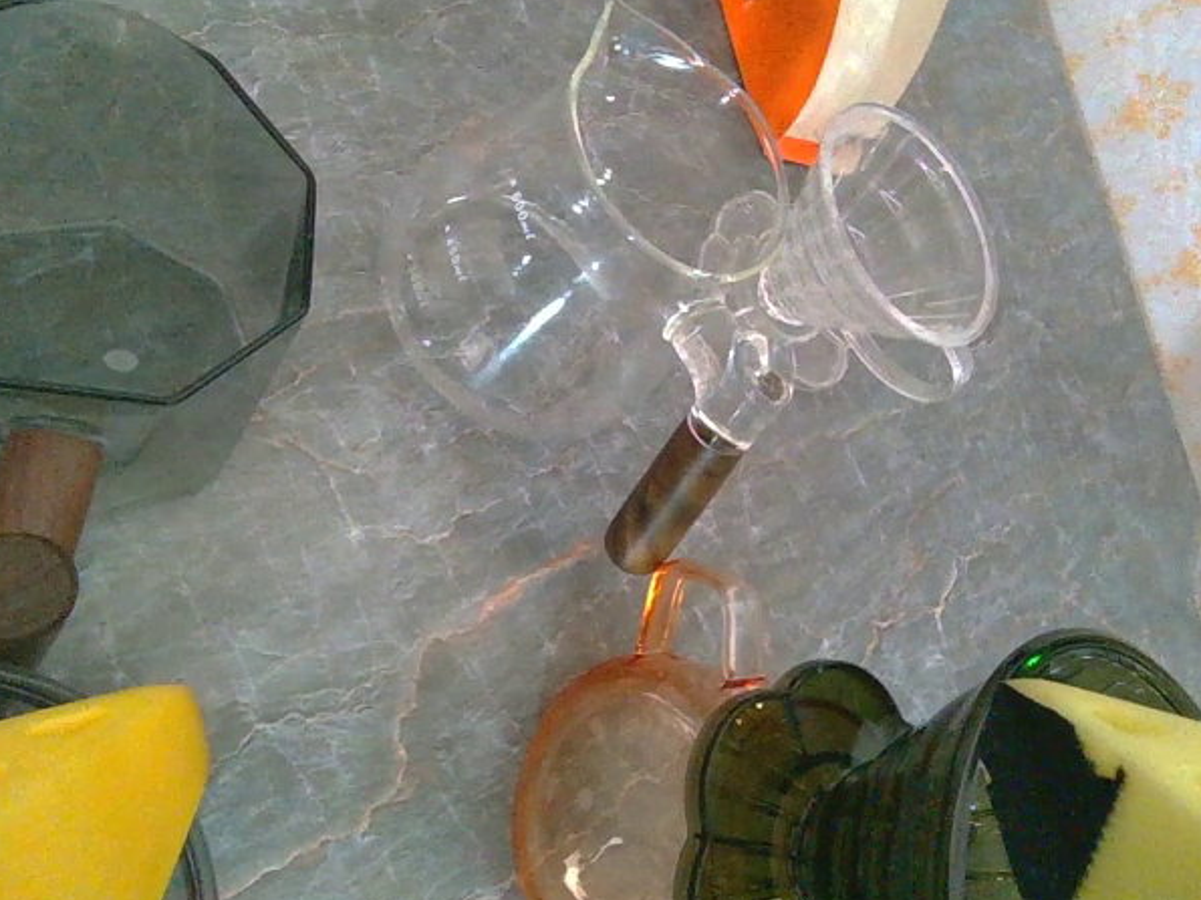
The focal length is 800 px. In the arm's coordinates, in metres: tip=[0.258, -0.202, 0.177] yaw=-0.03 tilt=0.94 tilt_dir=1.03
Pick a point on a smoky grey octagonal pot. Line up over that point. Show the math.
Smoky grey octagonal pot: pixel (117, 248)
Going straight down, the gripper lands at: (276, 712)
Offset right in the picture ≈ -0.059 m
Offset up in the picture ≈ 0.084 m
Picture right, in the arm's axes = (cos(yaw), sin(yaw)) = (cos(-0.03), sin(-0.03)) = (1.000, -0.030)
Picture up, in the arm's axes = (-sin(yaw), cos(yaw)) = (0.030, 1.000)
Move = offset right × picture right + offset up × picture up = -0.059 × (1.000, -0.030) + 0.084 × (0.030, 1.000) = (-0.056, 0.086) m
Goal = tip + move = (0.258, -0.202) + (-0.056, 0.086) = (0.202, -0.116) m
Distance to move = √((-0.056)² + 0.086²) = 0.103 m
Lined up to begin with (within 0.02 m)? 0.103 ≥ 0.02, so no
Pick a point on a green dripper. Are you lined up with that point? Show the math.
Green dripper: pixel (853, 792)
Going straight down, the gripper lands at: (276, 712)
Offset right in the picture ≈ 0.092 m
Offset up in the picture ≈ -0.015 m
Picture right, in the arm's axes = (cos(yaw), sin(yaw)) = (cos(-0.03), sin(-0.03)) = (1.000, -0.030)
Picture up, in the arm's axes = (-sin(yaw), cos(yaw)) = (0.030, 1.000)
Move = offset right × picture right + offset up × picture up = 0.092 × (1.000, -0.030) + (-0.015) × (0.030, 1.000) = (0.092, -0.018) m
Goal = tip + move = (0.258, -0.202) + (0.092, -0.018) = (0.350, -0.220) m
Distance to move = √(0.092² + (-0.018)²) = 0.094 m
Lined up (within 0.02 m)? 0.094 ≥ 0.02, so no
